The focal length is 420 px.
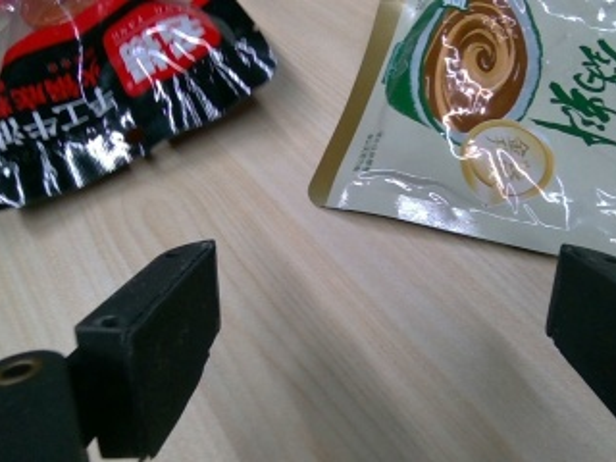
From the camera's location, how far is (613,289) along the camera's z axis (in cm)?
6.8

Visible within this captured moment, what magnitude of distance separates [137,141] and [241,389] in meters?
0.10

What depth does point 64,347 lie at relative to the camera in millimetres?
135

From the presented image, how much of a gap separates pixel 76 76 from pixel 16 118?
26mm

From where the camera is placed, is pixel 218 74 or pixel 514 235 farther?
pixel 218 74

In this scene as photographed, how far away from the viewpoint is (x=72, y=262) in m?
0.15

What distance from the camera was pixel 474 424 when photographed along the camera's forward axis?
105mm

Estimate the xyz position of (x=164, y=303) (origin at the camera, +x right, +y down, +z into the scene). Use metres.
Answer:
(-0.023, 0.012, 0.070)

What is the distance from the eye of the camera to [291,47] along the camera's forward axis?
18.5cm

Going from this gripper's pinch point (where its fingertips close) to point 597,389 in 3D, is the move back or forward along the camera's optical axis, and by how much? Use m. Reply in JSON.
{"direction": "back", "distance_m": 0.038}

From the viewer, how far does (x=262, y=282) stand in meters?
0.13

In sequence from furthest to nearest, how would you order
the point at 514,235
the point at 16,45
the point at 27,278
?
the point at 16,45 → the point at 27,278 → the point at 514,235

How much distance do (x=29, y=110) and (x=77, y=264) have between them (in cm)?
6.2

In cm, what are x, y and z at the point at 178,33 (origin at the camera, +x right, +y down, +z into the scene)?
(-4.8, -7.4, 16.1)

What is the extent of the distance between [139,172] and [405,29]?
0.12m

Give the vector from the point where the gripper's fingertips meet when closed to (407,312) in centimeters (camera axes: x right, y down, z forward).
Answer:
(1.1, 1.8, 1.0)

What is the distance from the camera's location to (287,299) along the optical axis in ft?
0.43

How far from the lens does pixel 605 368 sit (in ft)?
0.23

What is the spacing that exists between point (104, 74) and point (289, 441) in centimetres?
14.5

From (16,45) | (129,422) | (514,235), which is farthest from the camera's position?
(16,45)

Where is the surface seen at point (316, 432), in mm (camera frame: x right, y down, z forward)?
(2, 53, 111)

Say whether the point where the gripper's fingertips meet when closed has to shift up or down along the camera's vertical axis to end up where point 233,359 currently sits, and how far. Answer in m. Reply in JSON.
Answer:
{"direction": "down", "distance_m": 0.031}

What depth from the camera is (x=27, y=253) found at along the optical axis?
6.11 inches

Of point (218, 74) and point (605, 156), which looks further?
point (218, 74)

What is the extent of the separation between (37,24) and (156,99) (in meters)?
0.06

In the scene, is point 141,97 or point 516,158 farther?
point 141,97

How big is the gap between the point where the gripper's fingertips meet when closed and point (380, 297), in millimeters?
19
